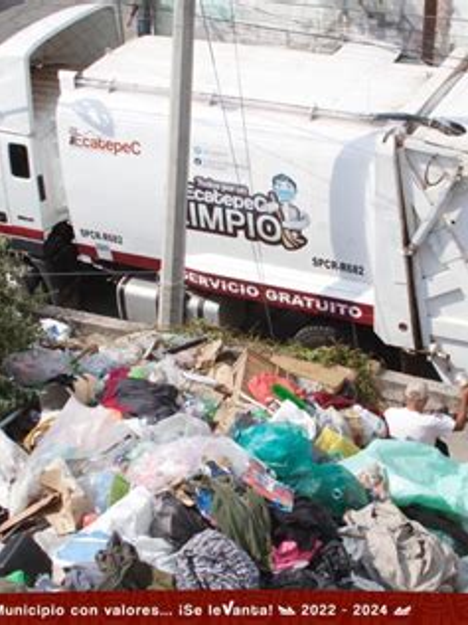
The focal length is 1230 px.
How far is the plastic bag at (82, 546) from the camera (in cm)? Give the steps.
Endpoints: (54, 551), (107, 544)
Physical span ≈ 30.1 cm
Span in pixels = sqrt((107 - 54)^2 + (551 - 544)^2) = 53 px
Depth = focal length * physical span / span in pixels = 1230 * 30.1 / 53 = 698.5 cm
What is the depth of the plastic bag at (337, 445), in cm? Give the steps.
Endpoints: (318, 431), (357, 452)
Physical span ≈ 29.5 cm
Span in pixels = sqrt((357 - 318)^2 + (452 - 431)^2) = 44 px
Depth = focal length * physical span / span in pixels = 1230 * 29.5 / 44 = 824.7 cm
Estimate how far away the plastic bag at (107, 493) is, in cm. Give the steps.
Endpoints: (87, 499), (123, 474)
Physical span ≈ 26.0 cm
Span in pixels = sqrt((123 - 87)^2 + (499 - 474)^2) = 44 px
Depth = focal length * physical span / span in pixels = 1230 * 26.0 / 44 = 726.8 cm
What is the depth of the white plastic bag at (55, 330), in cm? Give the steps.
Endpoints: (39, 324), (71, 334)
Physical span ≈ 27.0 cm
Span in pixels = sqrt((71 - 39)^2 + (334 - 324)^2) = 34 px
Depth = focal length * physical span / span in pixels = 1230 * 27.0 / 34 = 976.8 cm
